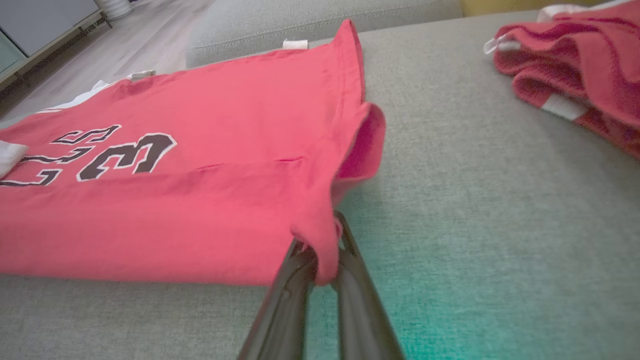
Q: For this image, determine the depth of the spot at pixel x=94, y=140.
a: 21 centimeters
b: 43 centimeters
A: a
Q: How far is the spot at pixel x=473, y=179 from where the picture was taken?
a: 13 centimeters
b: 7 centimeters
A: a
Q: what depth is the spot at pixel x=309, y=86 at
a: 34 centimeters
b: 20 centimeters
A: b
